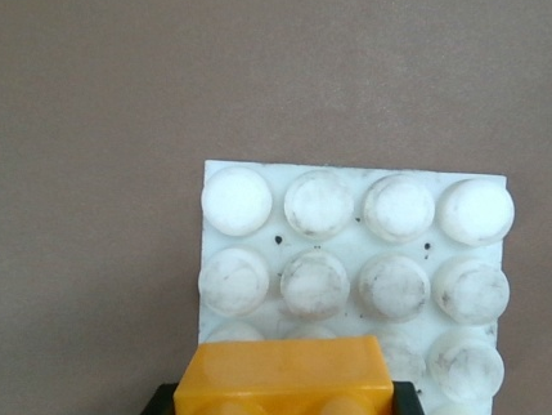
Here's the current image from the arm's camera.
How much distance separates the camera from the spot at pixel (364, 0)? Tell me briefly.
I'd say 212 mm.
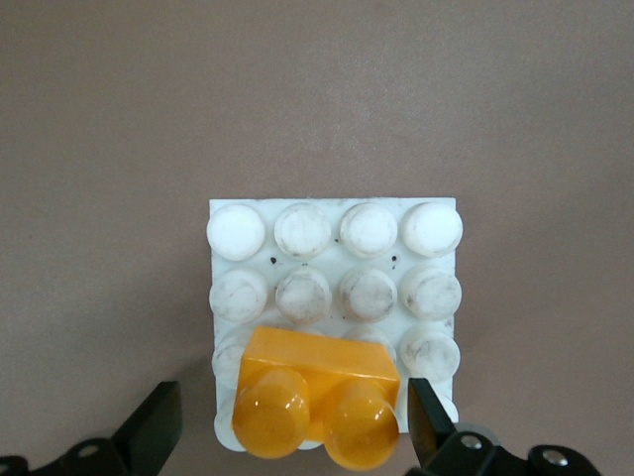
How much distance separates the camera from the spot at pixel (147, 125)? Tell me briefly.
I'd say 197 mm.
